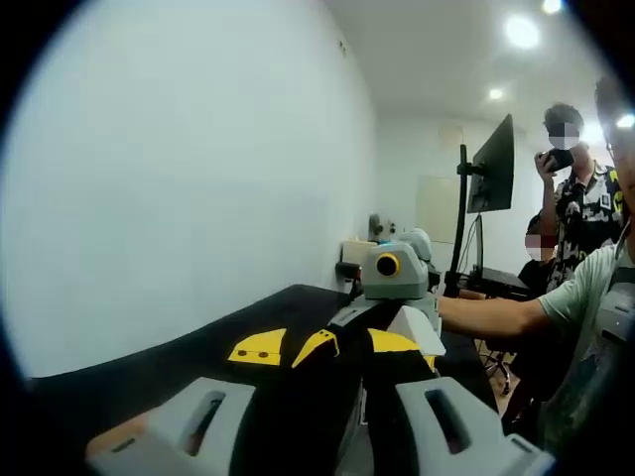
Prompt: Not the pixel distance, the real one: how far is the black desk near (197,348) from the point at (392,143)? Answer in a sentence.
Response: The distance separating the black desk near (197,348) and the point at (392,143) is roughly 2.587 meters.

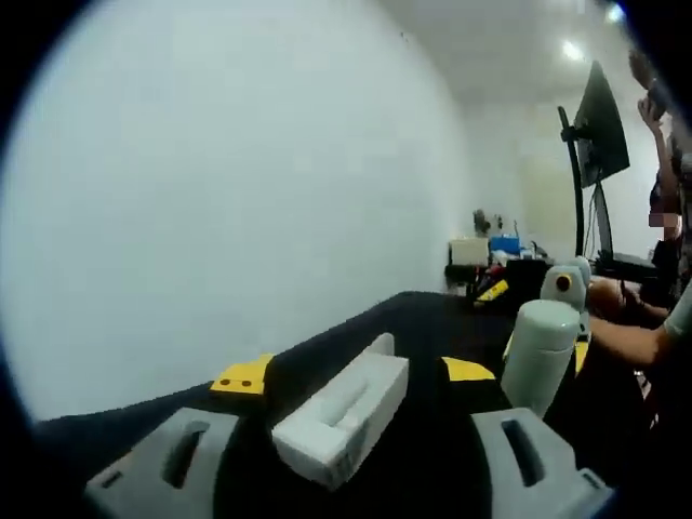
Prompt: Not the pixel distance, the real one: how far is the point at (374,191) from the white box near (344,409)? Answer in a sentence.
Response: The distance separating the point at (374,191) and the white box near (344,409) is roughly 0.592 meters.

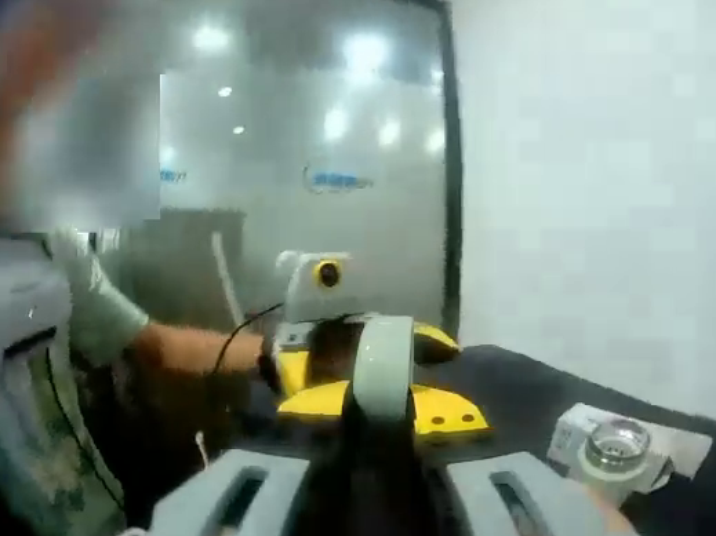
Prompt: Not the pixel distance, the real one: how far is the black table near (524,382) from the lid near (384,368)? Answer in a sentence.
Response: The distance separating the black table near (524,382) and the lid near (384,368) is roughly 0.607 meters.

